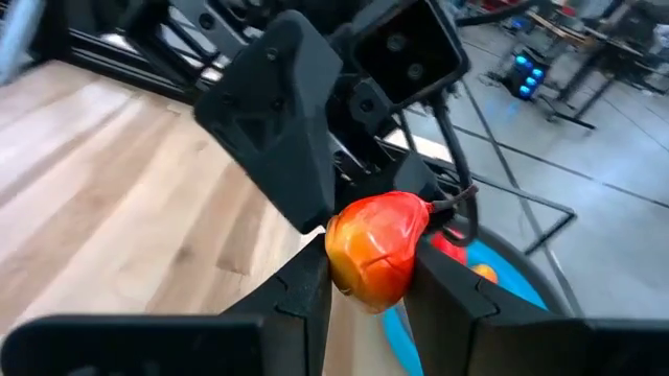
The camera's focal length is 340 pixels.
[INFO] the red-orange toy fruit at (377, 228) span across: 2.4 cm.
